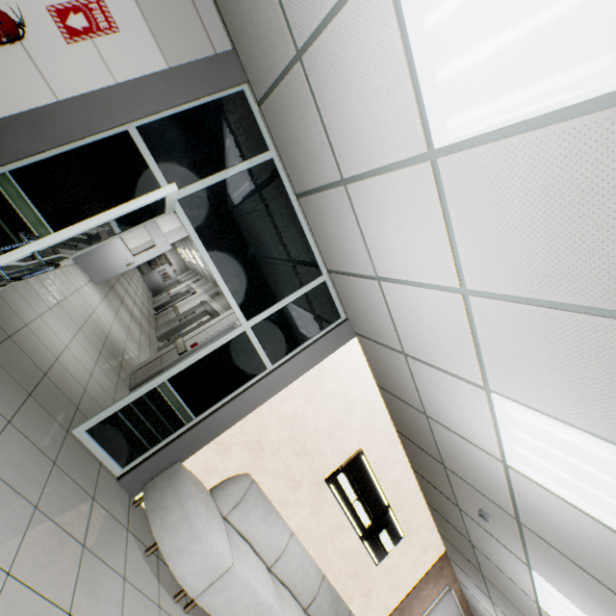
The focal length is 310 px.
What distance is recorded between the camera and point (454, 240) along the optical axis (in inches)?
84.5

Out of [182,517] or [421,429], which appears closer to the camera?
[182,517]

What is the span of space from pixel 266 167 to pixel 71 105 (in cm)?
178

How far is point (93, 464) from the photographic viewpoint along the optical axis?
10.2ft

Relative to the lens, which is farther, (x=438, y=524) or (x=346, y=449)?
(x=438, y=524)

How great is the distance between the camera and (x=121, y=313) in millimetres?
8672

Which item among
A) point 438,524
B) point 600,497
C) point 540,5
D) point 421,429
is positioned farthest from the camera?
point 438,524

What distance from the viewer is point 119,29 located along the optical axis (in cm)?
270

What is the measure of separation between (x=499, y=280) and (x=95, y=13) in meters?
3.87

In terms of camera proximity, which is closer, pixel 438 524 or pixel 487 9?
pixel 487 9

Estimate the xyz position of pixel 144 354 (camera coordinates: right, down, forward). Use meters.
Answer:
(-4.36, 1.25, 8.23)

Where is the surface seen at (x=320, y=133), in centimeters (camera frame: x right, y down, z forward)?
(11, -153, 269)

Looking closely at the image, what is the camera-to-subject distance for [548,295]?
5.89ft

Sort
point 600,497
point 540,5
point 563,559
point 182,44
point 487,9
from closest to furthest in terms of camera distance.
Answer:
point 540,5, point 487,9, point 600,497, point 182,44, point 563,559

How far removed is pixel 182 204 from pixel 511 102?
2862 mm

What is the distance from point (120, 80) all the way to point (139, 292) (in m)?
14.5

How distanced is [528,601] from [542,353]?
190 inches

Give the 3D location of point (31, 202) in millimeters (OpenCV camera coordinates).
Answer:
(-2388, -910, 2658)

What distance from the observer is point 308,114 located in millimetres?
2689

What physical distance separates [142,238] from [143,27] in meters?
6.22

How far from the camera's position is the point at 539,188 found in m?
1.54

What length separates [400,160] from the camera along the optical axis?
7.04 ft

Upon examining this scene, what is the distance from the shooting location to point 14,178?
8.50 ft
